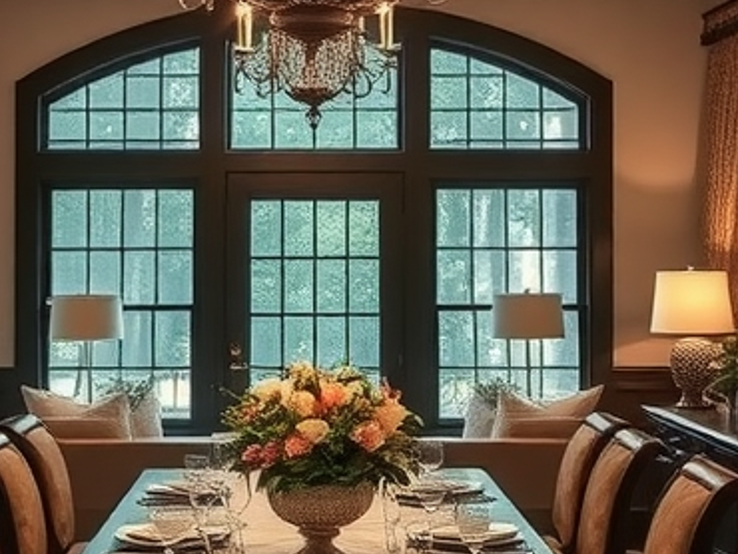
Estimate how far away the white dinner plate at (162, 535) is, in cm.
329.1
